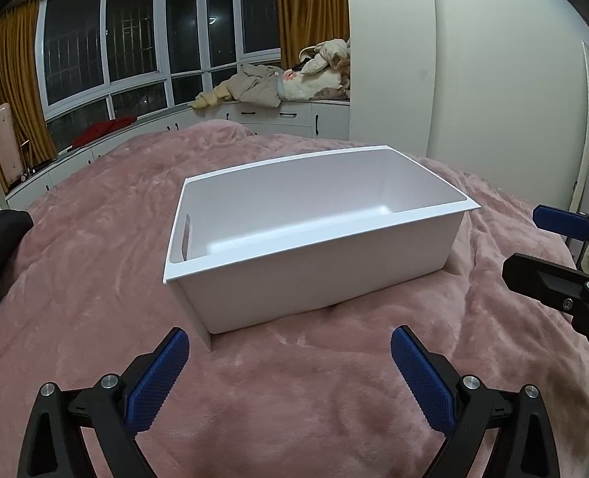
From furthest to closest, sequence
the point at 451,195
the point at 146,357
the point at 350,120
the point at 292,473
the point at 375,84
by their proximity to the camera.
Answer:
the point at 350,120, the point at 375,84, the point at 451,195, the point at 292,473, the point at 146,357

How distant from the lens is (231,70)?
2207 millimetres

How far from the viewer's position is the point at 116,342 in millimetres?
197

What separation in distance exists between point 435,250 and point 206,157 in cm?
54.3

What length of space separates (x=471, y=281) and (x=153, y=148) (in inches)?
29.95

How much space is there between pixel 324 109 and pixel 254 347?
1541mm

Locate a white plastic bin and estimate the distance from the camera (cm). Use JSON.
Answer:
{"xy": [318, 271], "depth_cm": 20.4}

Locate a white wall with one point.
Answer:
(491,78)

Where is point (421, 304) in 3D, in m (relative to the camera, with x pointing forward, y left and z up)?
(0.223, -0.127, -0.063)

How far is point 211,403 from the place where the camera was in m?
0.157

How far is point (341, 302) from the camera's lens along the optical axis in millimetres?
243

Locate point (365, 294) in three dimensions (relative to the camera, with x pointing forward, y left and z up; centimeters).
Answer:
(24.6, -7.2, -5.5)

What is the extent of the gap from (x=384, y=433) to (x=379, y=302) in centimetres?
12.6

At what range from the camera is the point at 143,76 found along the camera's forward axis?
1.773 meters

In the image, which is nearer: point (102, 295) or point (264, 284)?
point (264, 284)

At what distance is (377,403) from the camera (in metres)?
0.154

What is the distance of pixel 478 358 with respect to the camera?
0.163 m

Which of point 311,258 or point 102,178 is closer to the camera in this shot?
point 311,258

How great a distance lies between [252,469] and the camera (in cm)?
11.5
